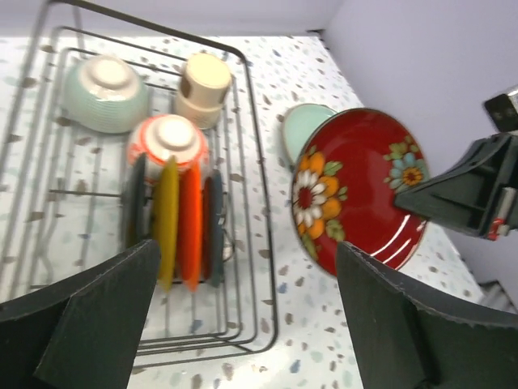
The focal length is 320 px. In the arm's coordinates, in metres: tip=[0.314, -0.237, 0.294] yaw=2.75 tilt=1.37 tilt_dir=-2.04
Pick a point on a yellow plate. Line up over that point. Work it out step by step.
Yellow plate: at (164, 211)
Where the gripper would land: (167, 324)
Error right in the picture ≈ -0.032 m
Error up in the picture ≈ 0.079 m
Picture right, in the arm's axes = (cos(yaw), sin(yaw)) = (cos(2.75), sin(2.75)) = (-0.924, 0.382)
Picture up, in the arm's axes = (-sin(yaw), cos(yaw)) = (-0.382, -0.924)
Move = error right × picture right + error up × picture up = -0.032 × (-0.924, 0.382) + 0.079 × (-0.382, -0.924) = (-0.001, -0.085) m
Target = tip + move = (0.314, -0.237) + (-0.001, -0.085) = (0.313, -0.322) m
Distance to move = √((-0.001)² + (-0.085)²) = 0.085 m
Already lined up (within 0.02 m)? 0.085 ≥ 0.02, so no
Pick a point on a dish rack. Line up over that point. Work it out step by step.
Dish rack: at (63, 170)
Where the gripper would land: (167, 324)
Error right in the picture ≈ -0.155 m
Error up in the picture ≈ 0.173 m
Picture right, in the arm's axes = (cos(yaw), sin(yaw)) = (cos(2.75), sin(2.75)) = (-0.924, 0.382)
Picture up, in the arm's axes = (-sin(yaw), cos(yaw)) = (-0.382, -0.924)
Move = error right × picture right + error up × picture up = -0.155 × (-0.924, 0.382) + 0.173 × (-0.382, -0.924) = (0.077, -0.219) m
Target = tip + move = (0.314, -0.237) + (0.077, -0.219) = (0.391, -0.456) m
Distance to move = √(0.077² + (-0.219)²) = 0.232 m
Already lined up (within 0.02 m)? 0.232 ≥ 0.02, so no
